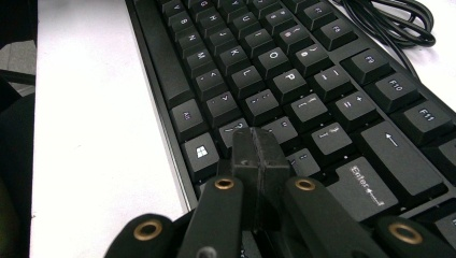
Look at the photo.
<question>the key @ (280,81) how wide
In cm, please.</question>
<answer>1.7 centimetres</answer>
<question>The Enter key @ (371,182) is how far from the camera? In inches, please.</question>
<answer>3.8 inches</answer>
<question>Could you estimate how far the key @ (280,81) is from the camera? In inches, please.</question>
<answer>5.0 inches</answer>
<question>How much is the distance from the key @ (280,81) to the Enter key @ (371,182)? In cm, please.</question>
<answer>6.5 centimetres</answer>
